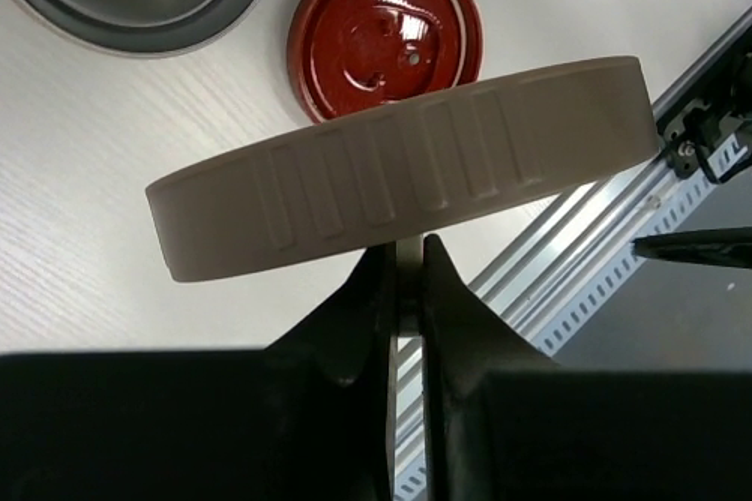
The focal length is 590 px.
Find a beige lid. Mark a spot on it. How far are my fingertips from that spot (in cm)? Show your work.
Where the fingertips would meet: pixel (406, 247), depth ≈ 14.9 cm
Beige lid: pixel (430, 162), depth ≈ 8.8 cm
Ahead = object depth − fingertip depth = 8.8 − 14.9 = -6.1 cm
Right of the fingertips ≈ 0.3 cm
Down from the fingertips ≈ -2.1 cm
Total distance = √(ahead² + right² + down²) = √((-6.1)² + 0.3² + (-2.1)²) = 6.5 cm
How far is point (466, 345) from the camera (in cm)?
7.9
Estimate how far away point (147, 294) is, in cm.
33.2
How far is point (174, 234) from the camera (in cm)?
10.6
